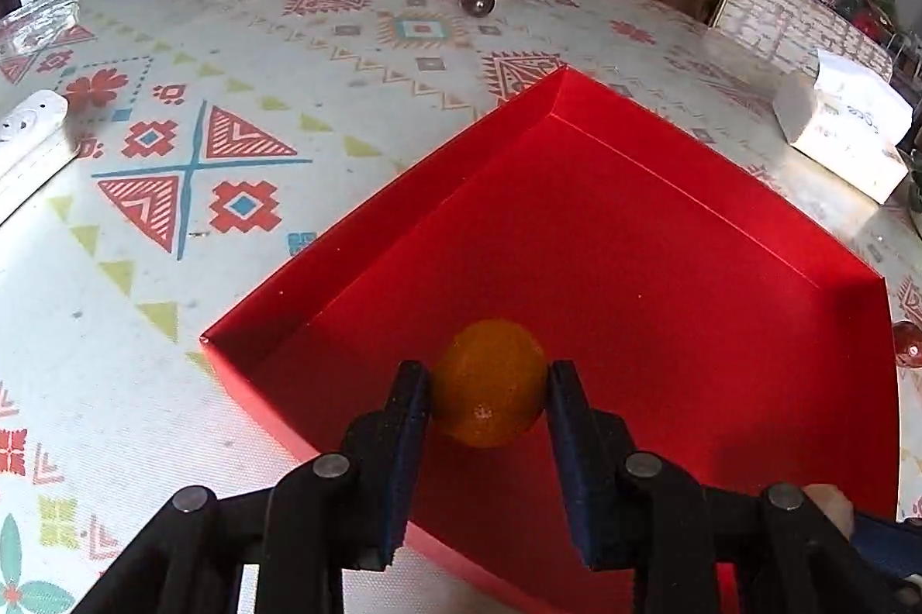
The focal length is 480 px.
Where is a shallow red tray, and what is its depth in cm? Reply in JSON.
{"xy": [706, 313], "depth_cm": 20.2}
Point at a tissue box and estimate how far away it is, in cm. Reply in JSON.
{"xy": [827, 131], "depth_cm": 34.3}
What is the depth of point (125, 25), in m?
0.260
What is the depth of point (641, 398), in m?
0.165
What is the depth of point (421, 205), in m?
0.187
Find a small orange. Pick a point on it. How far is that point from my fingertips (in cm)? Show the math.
Where the fingertips would meet: at (487, 373), depth ≈ 13.1 cm
Small orange: at (491, 372), depth ≈ 10.9 cm
Ahead = object depth − fingertip depth = 10.9 − 13.1 = -2.2 cm
Right of the fingertips ≈ 0.1 cm
Down from the fingertips ≈ -0.6 cm
Total distance = √(ahead² + right² + down²) = √((-2.2)² + 0.1² + (-0.6)²) = 2.3 cm
